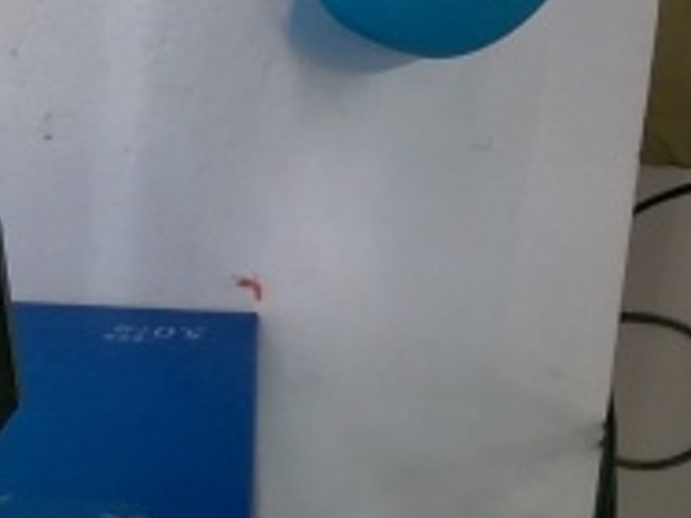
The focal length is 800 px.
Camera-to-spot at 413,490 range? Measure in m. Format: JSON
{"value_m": 0.335}
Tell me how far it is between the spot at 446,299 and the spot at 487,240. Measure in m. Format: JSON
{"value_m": 0.028}
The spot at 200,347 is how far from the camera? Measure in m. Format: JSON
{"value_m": 0.269}
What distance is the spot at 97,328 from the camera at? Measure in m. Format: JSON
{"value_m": 0.276}
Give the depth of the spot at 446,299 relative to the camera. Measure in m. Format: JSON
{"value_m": 0.316}
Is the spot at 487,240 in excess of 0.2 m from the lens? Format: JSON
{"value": true}
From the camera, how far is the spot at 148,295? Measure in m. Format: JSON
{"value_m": 0.303}
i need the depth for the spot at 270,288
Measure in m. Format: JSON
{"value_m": 0.307}
